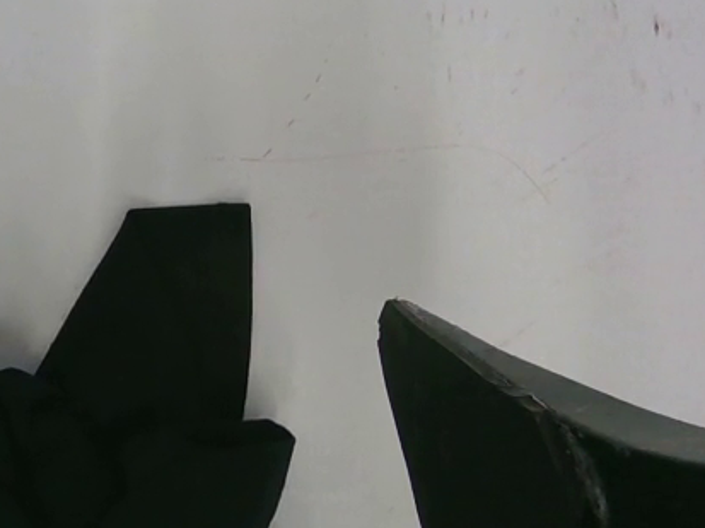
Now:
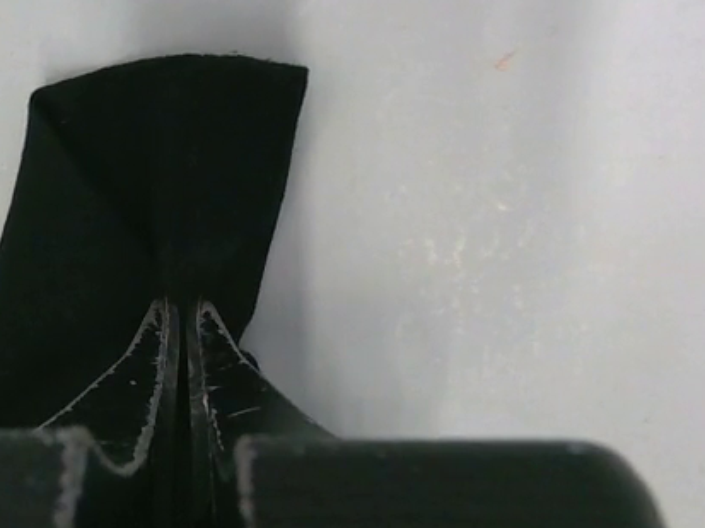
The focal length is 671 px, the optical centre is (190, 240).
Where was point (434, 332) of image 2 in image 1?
[291, 336]
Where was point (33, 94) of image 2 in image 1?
[129, 211]
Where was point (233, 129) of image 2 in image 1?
[209, 237]
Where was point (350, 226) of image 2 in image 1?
[256, 284]
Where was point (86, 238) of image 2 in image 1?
[136, 280]
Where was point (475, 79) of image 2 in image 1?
[307, 227]
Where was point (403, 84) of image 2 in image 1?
[279, 226]
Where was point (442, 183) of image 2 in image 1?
[294, 268]
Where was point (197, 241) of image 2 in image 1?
[188, 285]
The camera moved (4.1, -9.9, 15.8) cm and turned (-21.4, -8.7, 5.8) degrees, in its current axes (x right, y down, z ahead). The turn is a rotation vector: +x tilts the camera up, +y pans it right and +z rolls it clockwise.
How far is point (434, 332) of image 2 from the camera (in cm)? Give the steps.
In image 1: (291, 336)
Lens distortion: small
Corrected for the turn = (291, 336) rotated by (21.4, 8.7, -5.8) degrees = (399, 64)
Disparity in y = 64 - 332 = -268 px
Pixels from centre = 64 - 240 = -176 px
Depth = (focal length * move down - pixels from centre * move ahead) / disparity = (671 * (-9.9) - (-176) * 15.8) / (-268) = (-6642.9 - (-2780.8)) / (-268) = -3862.1 / (-268) = 14.4 cm
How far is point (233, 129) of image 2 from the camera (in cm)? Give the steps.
In image 1: (209, 237)
Lens distortion: small
Corrected for the turn = (209, 237) rotated by (21.4, 8.7, -5.8) degrees = (305, -37)
Disparity in y = -37 - 129 = -166 px
Pixels from centre = -37 - 240 = -277 px
Depth = (focal length * move down - pixels from centre * move ahead) / disparity = (671 * (-9.9) - (-277) * 15.8) / (-166) = (-6642.9 - (-4376.6)) / (-166) = -2266.3 / (-166) = 13.7 cm
